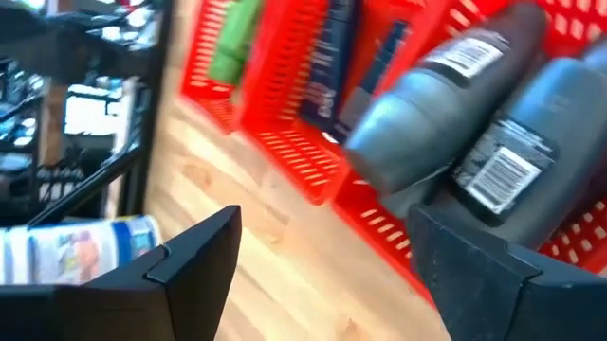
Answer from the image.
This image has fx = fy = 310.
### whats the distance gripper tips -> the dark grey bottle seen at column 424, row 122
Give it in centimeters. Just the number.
5.8

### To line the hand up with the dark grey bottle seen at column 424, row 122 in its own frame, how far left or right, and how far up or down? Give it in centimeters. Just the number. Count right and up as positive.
4.0, 3.0

